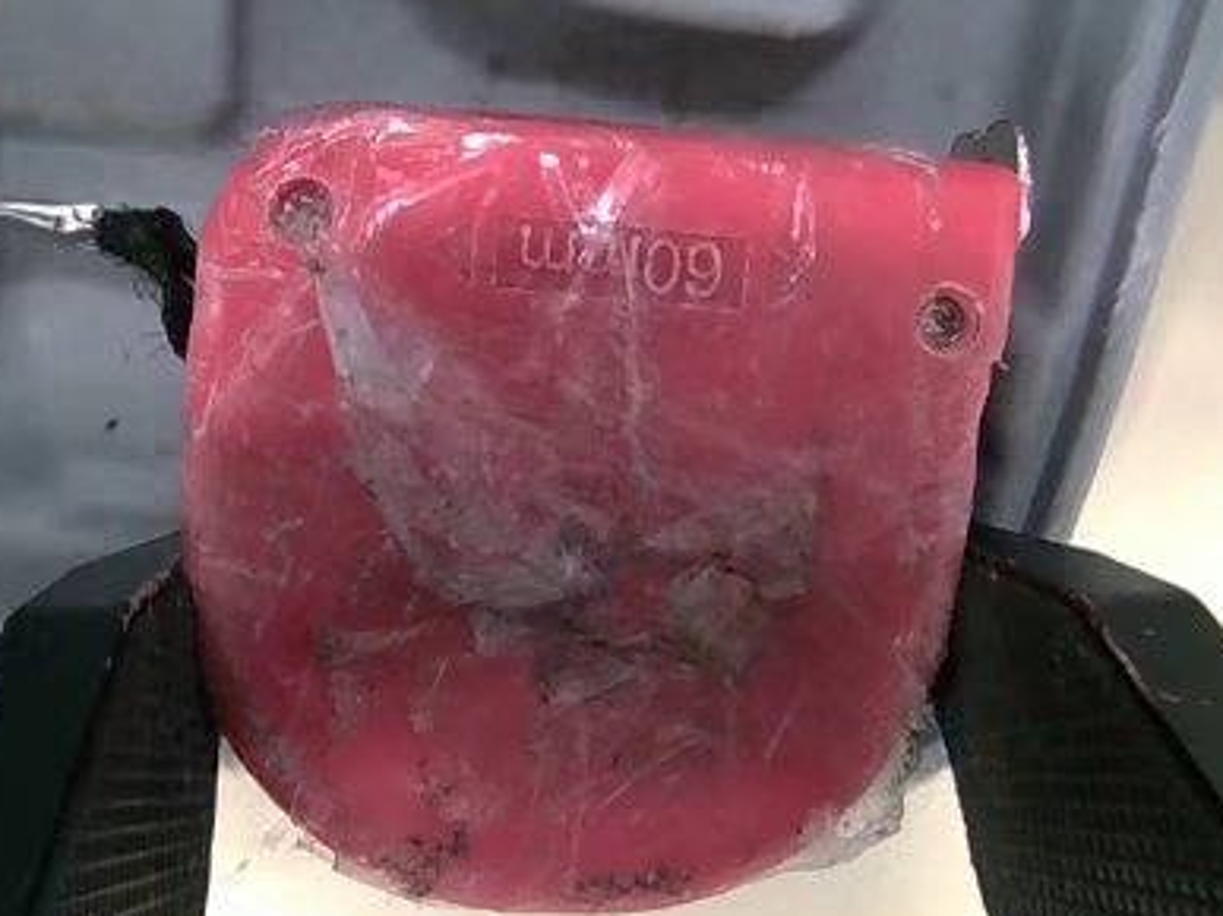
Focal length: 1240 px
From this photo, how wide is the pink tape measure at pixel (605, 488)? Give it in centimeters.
5.5 cm
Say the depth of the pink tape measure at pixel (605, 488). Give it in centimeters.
8.4 cm
